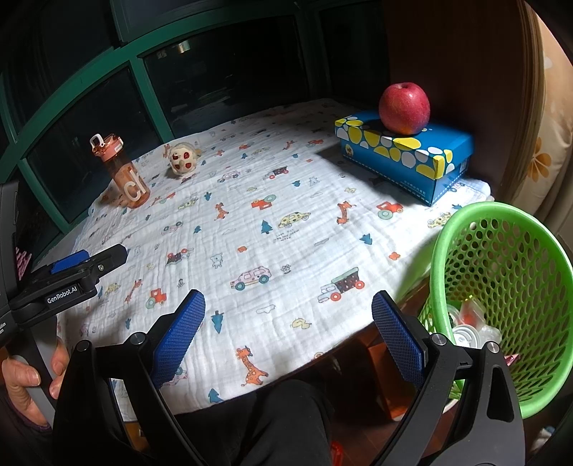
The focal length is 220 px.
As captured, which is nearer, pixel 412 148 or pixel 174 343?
pixel 174 343

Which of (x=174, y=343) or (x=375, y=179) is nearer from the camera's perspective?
(x=174, y=343)

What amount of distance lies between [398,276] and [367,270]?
0.128 feet

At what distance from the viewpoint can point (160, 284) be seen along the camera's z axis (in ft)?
0.999

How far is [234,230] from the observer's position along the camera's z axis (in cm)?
35.4

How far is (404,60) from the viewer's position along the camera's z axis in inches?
11.79

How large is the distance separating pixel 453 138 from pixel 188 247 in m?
0.474

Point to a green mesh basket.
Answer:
(508, 287)

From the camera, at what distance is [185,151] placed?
0.515 meters

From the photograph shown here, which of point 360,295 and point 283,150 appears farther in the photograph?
point 283,150

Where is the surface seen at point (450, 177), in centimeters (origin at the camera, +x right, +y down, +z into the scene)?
(26.1, -8.8, 27.8)

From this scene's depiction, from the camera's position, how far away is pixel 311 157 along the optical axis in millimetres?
462

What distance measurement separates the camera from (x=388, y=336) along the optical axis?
88 mm

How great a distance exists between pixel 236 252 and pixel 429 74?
0.477 metres

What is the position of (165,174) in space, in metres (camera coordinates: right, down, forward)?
(-0.380, -0.177, 0.595)

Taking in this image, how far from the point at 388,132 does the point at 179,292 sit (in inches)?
15.88

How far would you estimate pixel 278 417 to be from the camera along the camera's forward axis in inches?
9.20

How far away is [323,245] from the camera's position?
0.954 feet
